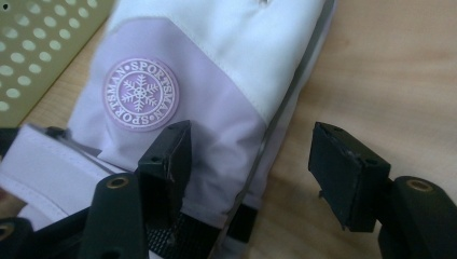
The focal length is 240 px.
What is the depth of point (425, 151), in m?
0.110
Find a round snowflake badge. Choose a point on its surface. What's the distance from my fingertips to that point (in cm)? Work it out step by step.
Where the fingertips would meet: at (246, 143), depth ~ 11.2 cm
Round snowflake badge: at (140, 94), depth ~ 9.5 cm
Forward = object depth - fingertip depth = 9.5 - 11.2 = -1.7 cm
Right of the fingertips ~ -4.4 cm
Down from the fingertips ~ -2.1 cm
Distance = sqrt(forward**2 + right**2 + down**2) = sqrt((-1.7)**2 + (-4.4)**2 + (-2.1)**2) = 5.2 cm
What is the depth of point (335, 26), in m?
0.157
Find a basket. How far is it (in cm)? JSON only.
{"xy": [32, 49], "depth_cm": 22.1}
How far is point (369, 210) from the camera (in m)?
0.070
